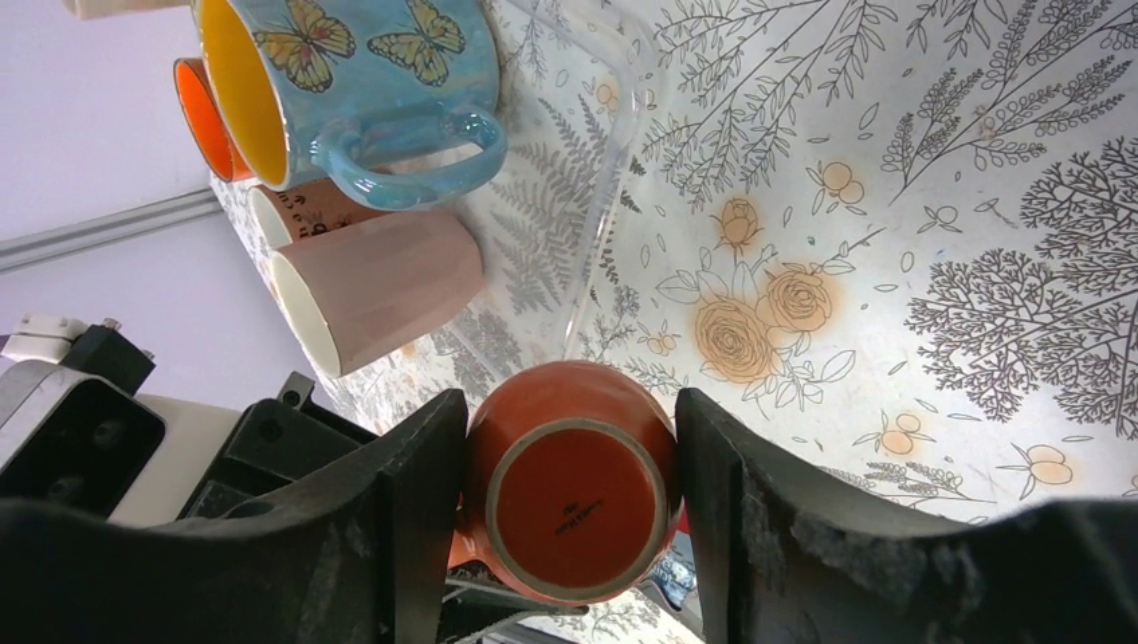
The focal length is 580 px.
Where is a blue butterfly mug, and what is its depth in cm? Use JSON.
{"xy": [353, 81], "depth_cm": 24.2}
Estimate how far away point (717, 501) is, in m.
0.10
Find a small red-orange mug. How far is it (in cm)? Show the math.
Position in the image: (191, 81)
Edge pixels: (180, 60), (233, 180)
Span in pixels = √((233 - 180)² + (180 - 60)²) = 131 px
Real span ≈ 8.9 cm
Distance from the camera = focal length · real span / span in pixels = 580 · 8.9 / 131 = 39.4 cm
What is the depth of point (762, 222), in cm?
22.9
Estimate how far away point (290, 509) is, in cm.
7.3
